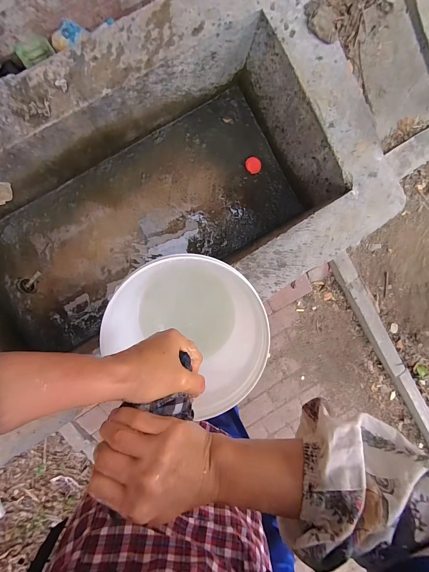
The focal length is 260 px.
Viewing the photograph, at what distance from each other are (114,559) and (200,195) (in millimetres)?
904

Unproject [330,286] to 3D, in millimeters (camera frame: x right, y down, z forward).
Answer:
(519, 1, 1172)

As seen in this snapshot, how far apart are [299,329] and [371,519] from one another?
103.7 cm

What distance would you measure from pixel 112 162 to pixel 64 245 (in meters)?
0.330

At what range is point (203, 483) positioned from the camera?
22.3 cm

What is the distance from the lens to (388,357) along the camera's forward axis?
1167 mm

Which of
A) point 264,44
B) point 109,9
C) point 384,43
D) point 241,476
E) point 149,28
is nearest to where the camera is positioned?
point 241,476

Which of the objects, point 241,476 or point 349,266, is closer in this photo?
point 241,476

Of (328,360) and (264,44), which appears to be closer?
(264,44)

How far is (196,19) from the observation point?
0.592m

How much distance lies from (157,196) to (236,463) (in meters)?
0.864

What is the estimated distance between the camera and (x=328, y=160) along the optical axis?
69.5cm

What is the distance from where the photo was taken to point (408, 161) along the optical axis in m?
1.132

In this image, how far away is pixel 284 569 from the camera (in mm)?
898

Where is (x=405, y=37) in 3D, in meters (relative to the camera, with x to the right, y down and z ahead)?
(0.777, -1.012, 1.069)

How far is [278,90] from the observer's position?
28.23 inches

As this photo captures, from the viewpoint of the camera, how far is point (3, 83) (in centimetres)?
56.3

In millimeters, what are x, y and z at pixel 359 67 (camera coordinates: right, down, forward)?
(588, -886, 1065)

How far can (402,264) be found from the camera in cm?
120.9

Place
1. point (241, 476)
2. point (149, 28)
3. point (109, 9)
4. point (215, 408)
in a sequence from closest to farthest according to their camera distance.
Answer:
point (241, 476) < point (215, 408) < point (149, 28) < point (109, 9)

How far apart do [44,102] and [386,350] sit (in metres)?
1.459

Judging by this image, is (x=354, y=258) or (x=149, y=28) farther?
(x=354, y=258)

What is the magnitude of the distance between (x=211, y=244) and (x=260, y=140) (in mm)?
397
